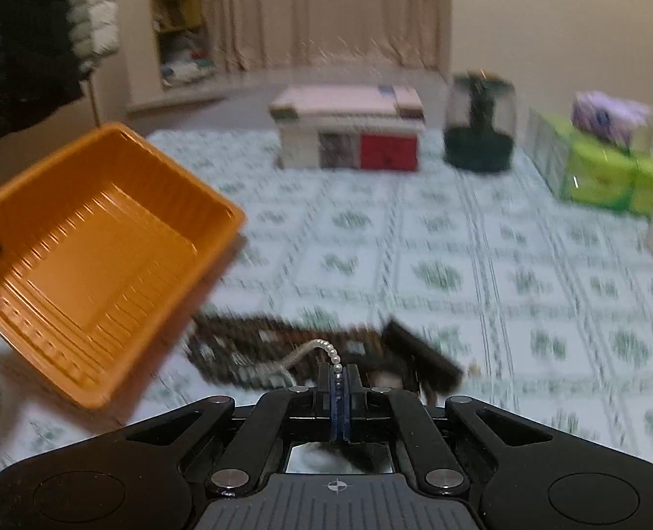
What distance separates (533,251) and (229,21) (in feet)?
6.965

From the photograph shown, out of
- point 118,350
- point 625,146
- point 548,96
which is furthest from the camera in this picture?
point 548,96

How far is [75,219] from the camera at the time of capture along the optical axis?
0.336m

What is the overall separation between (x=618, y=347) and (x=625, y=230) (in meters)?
0.237

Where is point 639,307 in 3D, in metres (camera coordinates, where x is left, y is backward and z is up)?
(-0.323, -0.274, -0.039)

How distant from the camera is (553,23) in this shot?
0.915m

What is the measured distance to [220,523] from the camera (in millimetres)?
43

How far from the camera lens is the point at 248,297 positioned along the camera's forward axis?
330mm

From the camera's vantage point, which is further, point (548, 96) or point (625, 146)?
point (548, 96)

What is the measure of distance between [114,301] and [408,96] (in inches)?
20.29

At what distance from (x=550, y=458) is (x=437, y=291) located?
0.278 metres

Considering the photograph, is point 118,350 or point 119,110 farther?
point 119,110

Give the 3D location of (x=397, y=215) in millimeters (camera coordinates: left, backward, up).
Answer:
(-84, -427, 59)

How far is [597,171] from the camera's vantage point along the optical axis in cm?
41.2

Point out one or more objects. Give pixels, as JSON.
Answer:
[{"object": "pearl strand", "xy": [337, 368]}]

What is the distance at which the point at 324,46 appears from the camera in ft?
5.880

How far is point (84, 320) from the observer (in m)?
0.279

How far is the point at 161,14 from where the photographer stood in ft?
5.303
